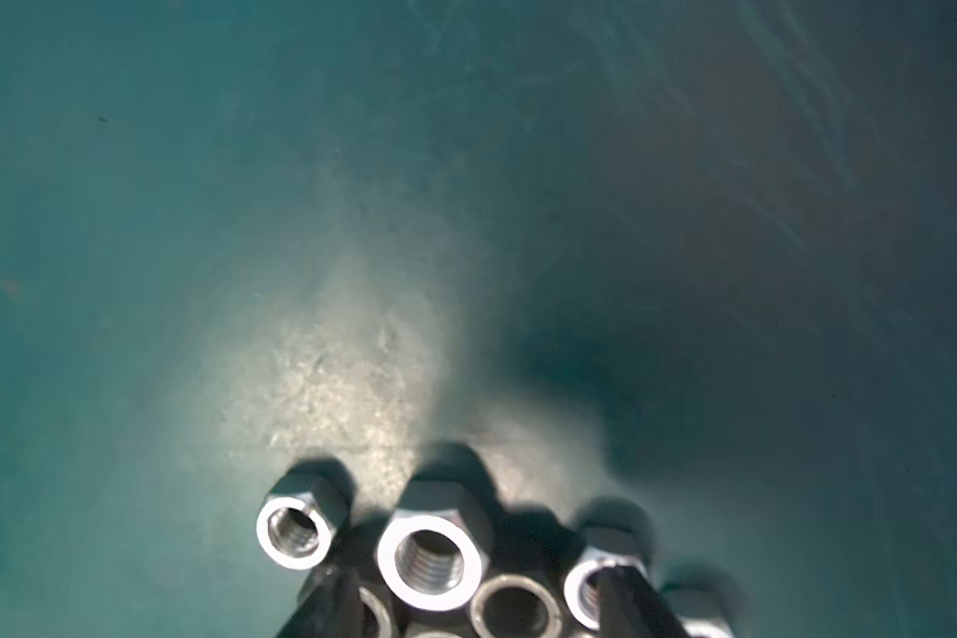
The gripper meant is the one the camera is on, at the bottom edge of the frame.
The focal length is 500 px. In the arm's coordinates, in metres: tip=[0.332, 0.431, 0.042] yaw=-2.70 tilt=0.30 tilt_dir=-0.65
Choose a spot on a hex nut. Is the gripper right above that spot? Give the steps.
Hex nut: at (436, 542)
Going straight down, the gripper lands at: (478, 565)
Error right in the picture ~ -0.011 m
Error up in the picture ~ 0.000 m
Picture right, in the arm's axes = (cos(yaw), sin(yaw)) = (cos(-2.70), sin(-2.70)) = (-0.904, -0.427)
Picture up, in the arm's axes = (-sin(yaw), cos(yaw)) = (0.427, -0.904)
Move = error right * picture right + error up * picture up = -0.011 * (-0.904, -0.427) + 0.000 * (0.427, -0.904) = (0.010, 0.005) m
Target = tip + move = (0.332, 0.431) + (0.010, 0.005) = (0.342, 0.436) m
Distance to move = sqrt(0.010**2 + 0.005**2) = 0.011 m
Lined up (within 0.02 m)? 0.011 < 0.02, so yes
